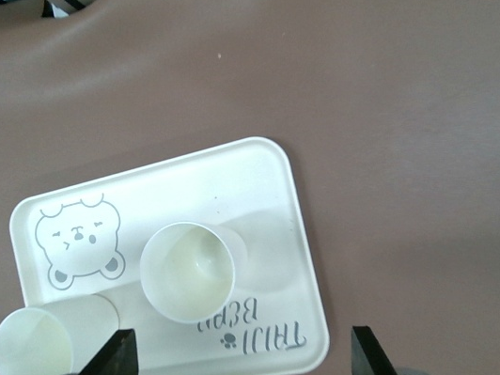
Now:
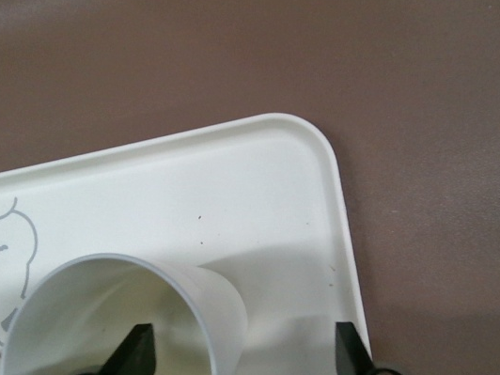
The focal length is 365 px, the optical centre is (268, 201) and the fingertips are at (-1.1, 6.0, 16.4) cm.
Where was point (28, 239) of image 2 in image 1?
[114, 216]
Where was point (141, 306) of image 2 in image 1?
[189, 249]
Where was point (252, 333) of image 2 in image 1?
[250, 259]
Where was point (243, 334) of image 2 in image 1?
[245, 259]
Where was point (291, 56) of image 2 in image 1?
[260, 99]
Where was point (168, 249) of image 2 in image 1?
[199, 216]
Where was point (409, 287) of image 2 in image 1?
[333, 228]
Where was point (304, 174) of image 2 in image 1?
[272, 170]
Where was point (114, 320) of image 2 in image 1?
[177, 255]
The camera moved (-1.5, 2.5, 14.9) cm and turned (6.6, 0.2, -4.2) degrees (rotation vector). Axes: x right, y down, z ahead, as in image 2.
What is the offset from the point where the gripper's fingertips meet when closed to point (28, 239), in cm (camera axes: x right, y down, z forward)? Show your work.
In image 1: (114, 216)
Lens distortion: small
Corrected for the turn = (114, 216) rotated by (-6.6, -0.2, 4.2) degrees = (109, 247)
Disparity in x = 109 - 28 = 81 px
Pixels from centre = 109 - 268 = -159 px
Depth = (focal length * move right - pixels from centre * move ahead) / disparity = (365 * (-1.5) - (-159) * 14.9) / 81 = (-547.5 - (-2369.1)) / 81 = 1821.6 / 81 = 22.5 cm
Right of the camera ≈ -15.0 cm
Down from the camera ≈ 2.3 cm
Offset = (right, down, depth) - fingertips = (-15.0, 2.3, 22.5) - (-1.1, 6.0, 16.4) = (-13.9, -3.7, 6.1) cm
Between the fingers? no
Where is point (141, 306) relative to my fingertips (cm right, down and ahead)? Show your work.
In image 1: (189, 249)
Lens distortion: small
Corrected for the turn = (189, 249) rotated by (-6.6, -0.2, 4.2) degrees = (181, 286)
Disparity in x = 181 - 141 = 40 px
Pixels from centre = 181 - 268 = -87 px
Depth = (focal length * move right - pixels from centre * move ahead) / disparity = (365 * (-1.5) - (-87) * 14.9) / 40 = (-547.5 - (-1296.3)) / 40 = 748.8 / 40 = 18.7 cm
Right of the camera = (x - centre x) * depth / focal length = (141 - 268) * 18.7 / 365 = -6.5 cm
Down from the camera = (y - centre y) * depth / focal length = (306 - 201) * 18.7 / 365 = 5.4 cm
Offset = (right, down, depth) - fingertips = (-6.5, 5.4, 18.7) - (-1.1, 6.0, 16.4) = (-5.4, -0.6, 2.3) cm
Between the fingers? no
